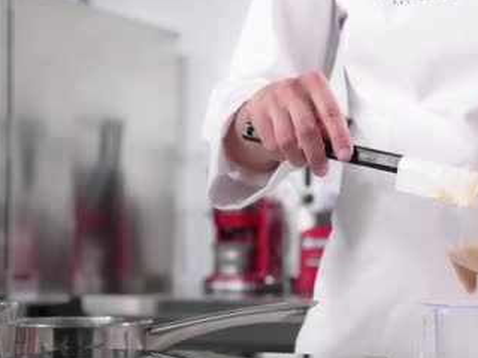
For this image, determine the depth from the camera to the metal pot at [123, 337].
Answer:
I'd say 1.53 m.
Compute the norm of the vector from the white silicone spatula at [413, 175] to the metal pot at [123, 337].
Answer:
It's about 0.32 m.
